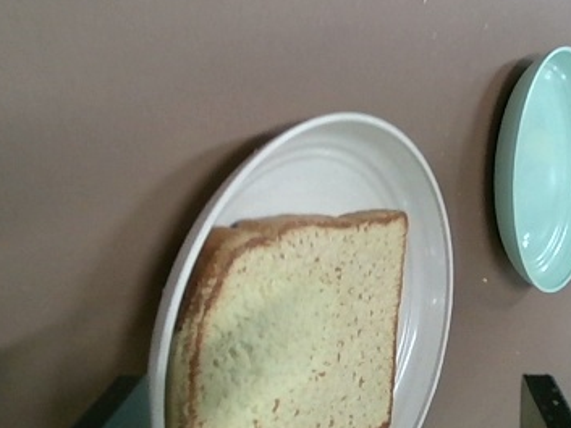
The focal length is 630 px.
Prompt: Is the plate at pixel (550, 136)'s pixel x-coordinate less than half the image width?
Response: no

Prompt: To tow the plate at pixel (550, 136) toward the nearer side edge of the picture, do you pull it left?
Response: no

